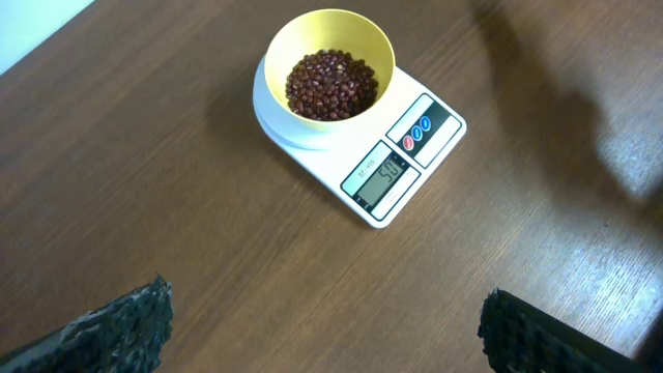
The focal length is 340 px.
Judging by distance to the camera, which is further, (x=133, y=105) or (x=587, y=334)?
(x=133, y=105)

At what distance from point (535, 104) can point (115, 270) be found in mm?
495

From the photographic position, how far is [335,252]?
1.135 feet

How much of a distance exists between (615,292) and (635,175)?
0.417ft

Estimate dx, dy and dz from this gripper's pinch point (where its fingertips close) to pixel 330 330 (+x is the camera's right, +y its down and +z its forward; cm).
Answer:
(0.0, 10.5, 23.1)

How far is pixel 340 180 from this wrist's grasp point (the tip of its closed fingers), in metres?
0.251

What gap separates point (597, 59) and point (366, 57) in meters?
0.281

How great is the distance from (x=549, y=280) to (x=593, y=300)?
1.70 inches

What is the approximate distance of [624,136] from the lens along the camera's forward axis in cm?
36.5

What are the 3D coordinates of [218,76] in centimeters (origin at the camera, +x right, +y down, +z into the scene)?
(-13.9, -13.5, 40.8)

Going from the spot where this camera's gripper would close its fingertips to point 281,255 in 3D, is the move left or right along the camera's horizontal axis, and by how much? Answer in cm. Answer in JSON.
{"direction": "left", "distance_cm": 5.2}

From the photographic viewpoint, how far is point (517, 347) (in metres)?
0.083

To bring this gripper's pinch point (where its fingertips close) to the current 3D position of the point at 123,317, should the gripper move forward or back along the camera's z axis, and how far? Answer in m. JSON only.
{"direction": "back", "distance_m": 0.021}

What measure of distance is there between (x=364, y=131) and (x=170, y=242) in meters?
0.236

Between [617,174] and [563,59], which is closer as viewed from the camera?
[617,174]

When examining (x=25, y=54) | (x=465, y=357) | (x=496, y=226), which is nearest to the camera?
(x=465, y=357)

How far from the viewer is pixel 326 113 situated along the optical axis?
332 mm

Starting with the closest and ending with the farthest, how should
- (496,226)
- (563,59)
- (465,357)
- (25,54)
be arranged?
1. (465,357)
2. (496,226)
3. (563,59)
4. (25,54)

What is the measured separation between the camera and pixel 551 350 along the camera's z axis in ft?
0.231

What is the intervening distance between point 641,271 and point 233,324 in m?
0.406

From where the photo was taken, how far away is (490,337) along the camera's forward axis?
0.097 m

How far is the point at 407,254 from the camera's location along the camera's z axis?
1.123 ft

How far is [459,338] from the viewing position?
0.320m

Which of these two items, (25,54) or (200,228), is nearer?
(200,228)

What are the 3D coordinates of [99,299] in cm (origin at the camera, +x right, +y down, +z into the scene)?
(-24.0, 11.7, 34.4)

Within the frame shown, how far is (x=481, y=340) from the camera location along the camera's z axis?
1.044 feet

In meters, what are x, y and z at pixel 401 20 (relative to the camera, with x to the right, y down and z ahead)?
(0.086, -0.208, 0.417)
